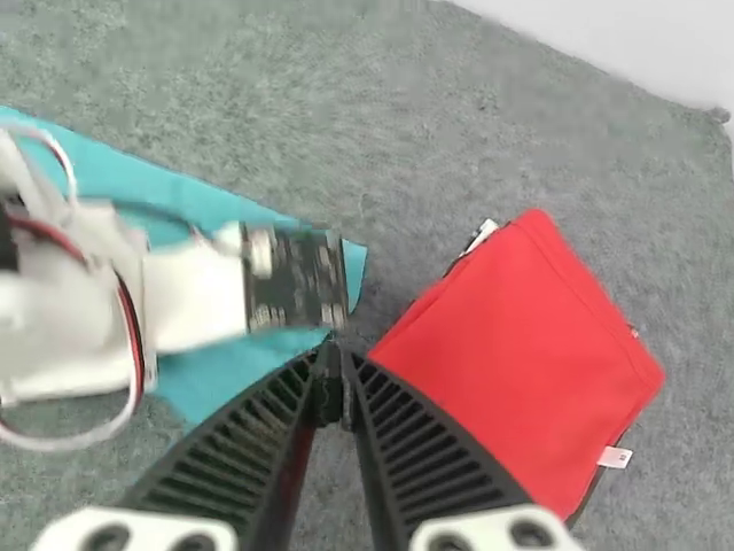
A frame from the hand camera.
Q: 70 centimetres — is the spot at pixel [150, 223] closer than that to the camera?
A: Yes
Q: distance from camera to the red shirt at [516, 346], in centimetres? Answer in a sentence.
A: The red shirt at [516, 346] appears at a camera distance of 32.2 centimetres.
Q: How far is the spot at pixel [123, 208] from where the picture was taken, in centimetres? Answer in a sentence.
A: The spot at pixel [123, 208] sits 31.9 centimetres from the camera.
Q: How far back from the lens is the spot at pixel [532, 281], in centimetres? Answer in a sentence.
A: The estimated depth of the spot at pixel [532, 281] from the camera is 33.7 centimetres.
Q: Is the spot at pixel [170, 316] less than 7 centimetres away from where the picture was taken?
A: No
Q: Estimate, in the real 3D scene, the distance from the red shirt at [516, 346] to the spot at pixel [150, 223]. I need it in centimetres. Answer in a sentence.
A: The actual distance between the red shirt at [516, 346] and the spot at pixel [150, 223] is close to 24.0 centimetres.
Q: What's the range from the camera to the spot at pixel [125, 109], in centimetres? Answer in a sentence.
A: The depth at the spot at pixel [125, 109] is 34.3 centimetres.
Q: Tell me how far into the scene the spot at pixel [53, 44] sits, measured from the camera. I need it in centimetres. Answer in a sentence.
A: Relative to the camera, the spot at pixel [53, 44] sits at a depth of 34.0 centimetres.
